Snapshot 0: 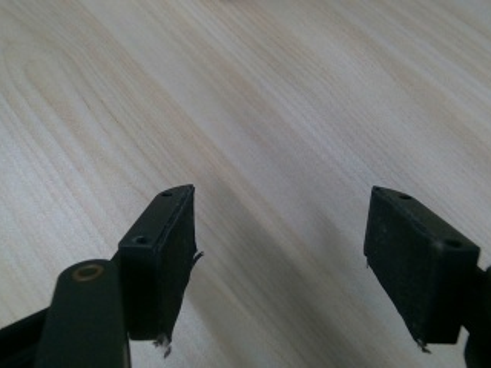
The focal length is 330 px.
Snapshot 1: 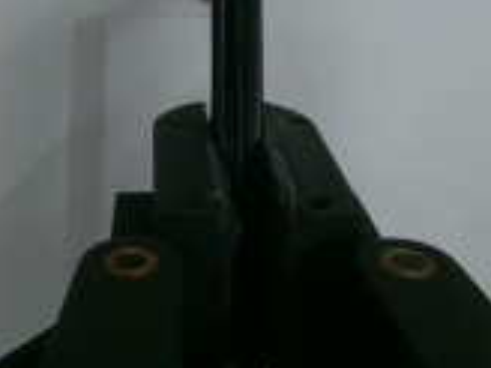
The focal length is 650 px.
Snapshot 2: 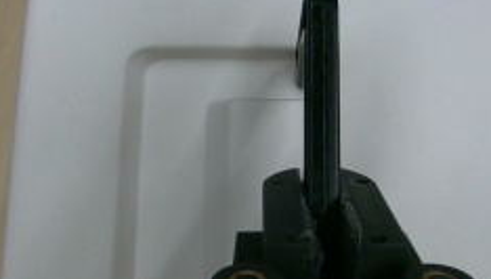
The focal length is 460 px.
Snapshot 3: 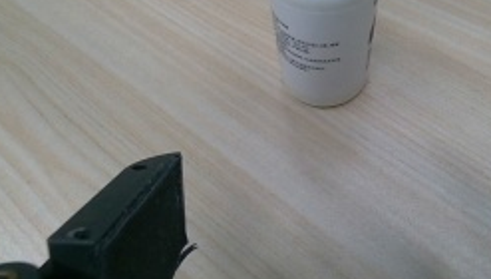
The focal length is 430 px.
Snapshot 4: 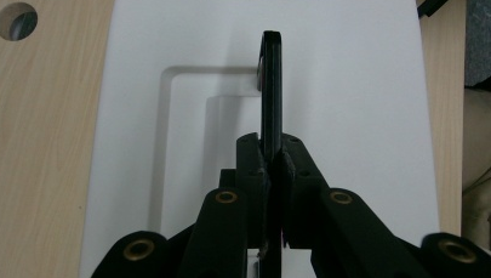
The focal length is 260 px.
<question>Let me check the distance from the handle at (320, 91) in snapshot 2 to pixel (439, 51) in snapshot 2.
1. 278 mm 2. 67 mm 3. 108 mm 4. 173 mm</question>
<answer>2. 67 mm</answer>
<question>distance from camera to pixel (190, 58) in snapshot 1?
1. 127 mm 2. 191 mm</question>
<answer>1. 127 mm</answer>
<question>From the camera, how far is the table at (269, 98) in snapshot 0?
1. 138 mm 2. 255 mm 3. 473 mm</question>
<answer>1. 138 mm</answer>
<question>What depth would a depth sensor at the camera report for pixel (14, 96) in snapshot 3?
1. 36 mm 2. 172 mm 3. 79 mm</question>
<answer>2. 172 mm</answer>
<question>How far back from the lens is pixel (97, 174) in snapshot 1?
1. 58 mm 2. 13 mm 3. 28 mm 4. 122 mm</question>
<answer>4. 122 mm</answer>
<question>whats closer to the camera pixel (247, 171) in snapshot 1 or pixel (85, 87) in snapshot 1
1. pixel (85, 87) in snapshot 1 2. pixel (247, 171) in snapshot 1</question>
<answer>2. pixel (247, 171) in snapshot 1</answer>
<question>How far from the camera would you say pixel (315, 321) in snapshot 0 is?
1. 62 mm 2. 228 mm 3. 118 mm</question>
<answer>3. 118 mm</answer>
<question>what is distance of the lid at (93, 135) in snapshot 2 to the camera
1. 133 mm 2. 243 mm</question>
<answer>1. 133 mm</answer>
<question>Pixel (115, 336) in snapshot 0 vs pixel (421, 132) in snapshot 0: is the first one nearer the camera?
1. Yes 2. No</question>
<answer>1. Yes</answer>
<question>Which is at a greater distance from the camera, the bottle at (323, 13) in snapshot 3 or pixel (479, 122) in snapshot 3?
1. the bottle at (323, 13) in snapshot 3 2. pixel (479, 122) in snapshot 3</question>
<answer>2. pixel (479, 122) in snapshot 3</answer>
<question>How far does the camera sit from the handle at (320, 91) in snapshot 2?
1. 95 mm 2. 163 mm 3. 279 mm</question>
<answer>1. 95 mm</answer>
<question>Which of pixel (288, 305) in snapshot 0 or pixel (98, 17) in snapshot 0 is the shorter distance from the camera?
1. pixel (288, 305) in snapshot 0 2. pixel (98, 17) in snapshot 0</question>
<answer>1. pixel (288, 305) in snapshot 0</answer>
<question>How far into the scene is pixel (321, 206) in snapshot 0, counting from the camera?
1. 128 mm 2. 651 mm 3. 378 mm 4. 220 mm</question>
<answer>1. 128 mm</answer>
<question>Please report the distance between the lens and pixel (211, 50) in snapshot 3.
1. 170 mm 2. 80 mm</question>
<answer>1. 170 mm</answer>
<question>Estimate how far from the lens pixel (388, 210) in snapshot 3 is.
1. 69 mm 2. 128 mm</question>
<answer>2. 128 mm</answer>
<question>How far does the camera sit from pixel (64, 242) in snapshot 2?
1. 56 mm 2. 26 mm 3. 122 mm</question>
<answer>3. 122 mm</answer>
